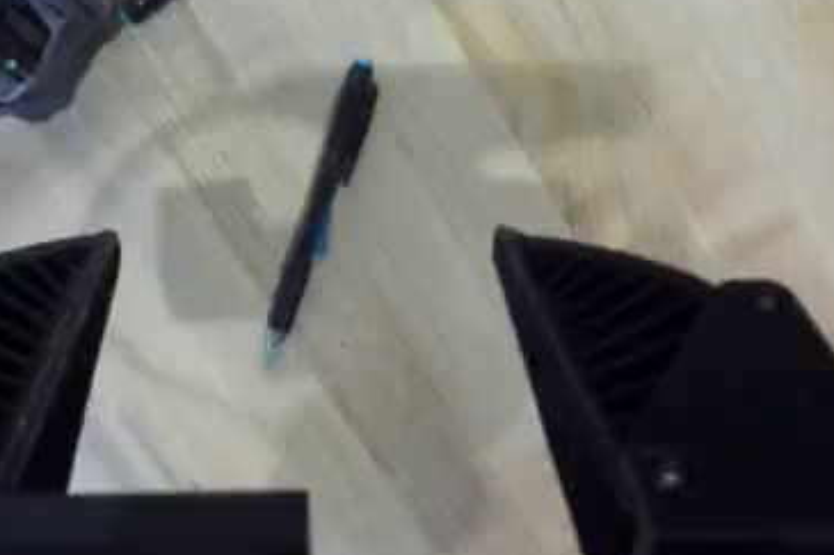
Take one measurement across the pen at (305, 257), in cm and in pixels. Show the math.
True size ~ 14.7 cm
Opposite edges: (270, 365), (370, 63)
Size in pixels = sqrt((370 - 270)**2 + (365 - 63)**2) = 318 px
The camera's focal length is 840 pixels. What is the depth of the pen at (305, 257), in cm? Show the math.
Depth = focal length * true size / size in pixels = 840 * 14.7 / 318 = 38.8 cm
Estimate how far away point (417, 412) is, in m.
0.397
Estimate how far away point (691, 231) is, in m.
0.383
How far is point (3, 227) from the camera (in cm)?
38.3
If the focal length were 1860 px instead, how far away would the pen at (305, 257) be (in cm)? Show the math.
Depth = focal length * true size / size in pixels = 1860 * 14.7 / 318 = 86.0 cm
